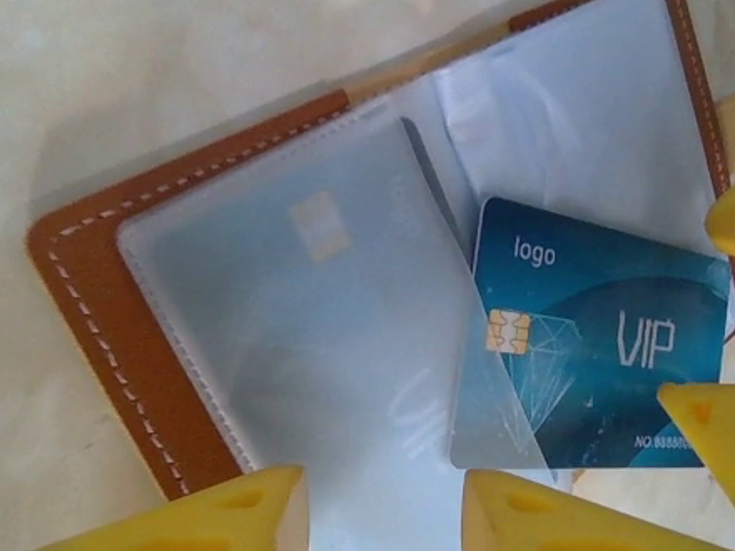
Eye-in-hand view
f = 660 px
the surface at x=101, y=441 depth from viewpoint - 10.4 centimeters.
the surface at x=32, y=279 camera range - 9.7 centimeters.
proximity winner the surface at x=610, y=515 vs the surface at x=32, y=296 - The surface at x=610, y=515.
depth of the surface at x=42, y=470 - 10.0 centimeters.
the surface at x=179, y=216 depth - 10.6 centimeters.
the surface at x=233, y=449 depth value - 11.0 centimeters.
